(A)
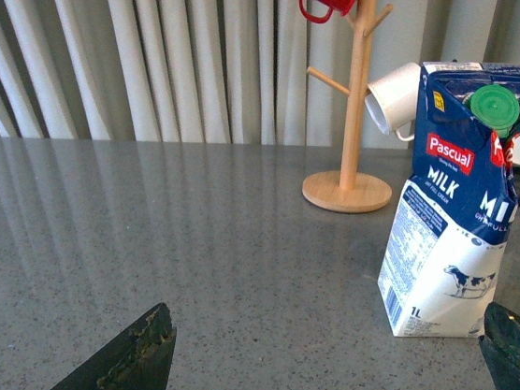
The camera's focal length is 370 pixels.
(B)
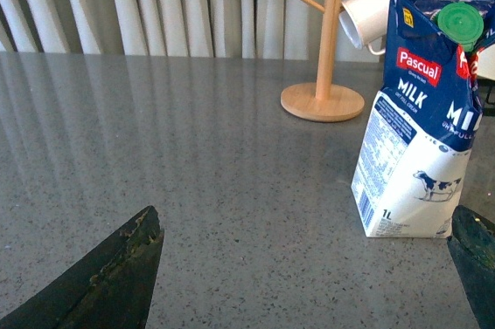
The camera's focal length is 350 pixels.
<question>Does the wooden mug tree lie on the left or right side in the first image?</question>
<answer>right</answer>
